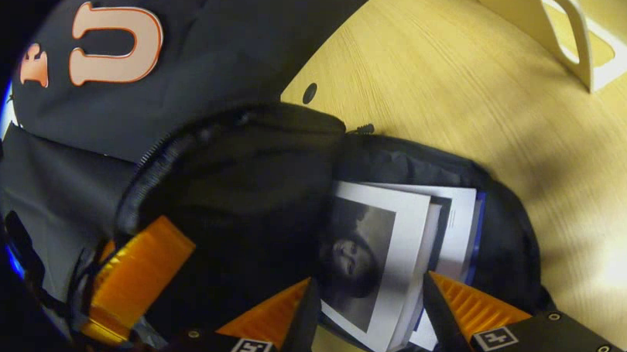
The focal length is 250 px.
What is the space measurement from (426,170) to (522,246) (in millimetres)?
120

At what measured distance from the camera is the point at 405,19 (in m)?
0.308

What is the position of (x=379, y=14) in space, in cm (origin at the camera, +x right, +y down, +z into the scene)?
(10.8, -35.0, 36.9)

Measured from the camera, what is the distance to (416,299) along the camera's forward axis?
0.166 m

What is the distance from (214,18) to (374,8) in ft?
1.088

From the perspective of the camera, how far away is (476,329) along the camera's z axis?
0.218 feet

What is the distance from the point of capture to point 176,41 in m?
0.421

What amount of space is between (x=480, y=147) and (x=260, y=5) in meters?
0.498

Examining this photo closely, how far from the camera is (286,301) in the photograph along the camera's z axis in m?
0.121

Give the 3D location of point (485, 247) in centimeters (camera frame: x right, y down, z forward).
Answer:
(13.0, 6.5, 15.2)

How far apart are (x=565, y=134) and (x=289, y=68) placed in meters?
0.622

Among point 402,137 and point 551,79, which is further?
point 402,137

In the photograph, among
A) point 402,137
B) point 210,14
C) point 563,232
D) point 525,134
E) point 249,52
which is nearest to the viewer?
point 563,232

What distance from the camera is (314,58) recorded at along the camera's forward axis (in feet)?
1.839

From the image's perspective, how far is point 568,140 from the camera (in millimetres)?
118

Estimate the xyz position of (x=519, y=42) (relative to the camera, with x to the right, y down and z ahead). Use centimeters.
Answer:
(20.3, -16.2, 15.4)

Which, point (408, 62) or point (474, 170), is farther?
point (408, 62)

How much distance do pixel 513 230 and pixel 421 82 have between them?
8.84 inches

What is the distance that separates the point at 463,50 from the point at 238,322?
1.126 ft

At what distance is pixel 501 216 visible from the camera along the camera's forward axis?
0.486 ft

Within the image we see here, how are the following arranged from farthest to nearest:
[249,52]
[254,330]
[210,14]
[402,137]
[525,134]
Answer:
[249,52], [210,14], [402,137], [525,134], [254,330]

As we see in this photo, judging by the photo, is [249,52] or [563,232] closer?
[563,232]

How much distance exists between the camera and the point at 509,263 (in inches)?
5.25
